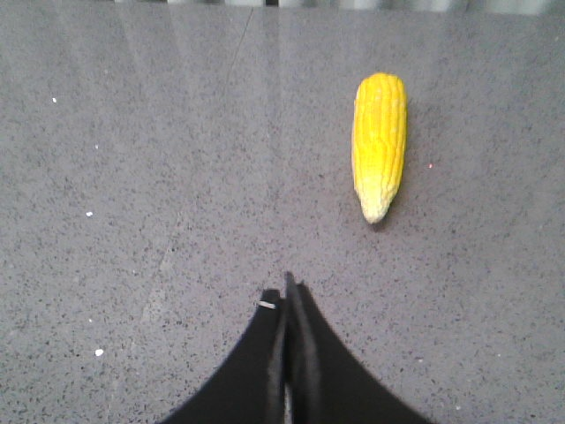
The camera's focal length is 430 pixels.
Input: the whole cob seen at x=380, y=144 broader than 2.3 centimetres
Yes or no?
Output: yes
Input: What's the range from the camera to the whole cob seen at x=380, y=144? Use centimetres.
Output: Looks like 38.5 centimetres.
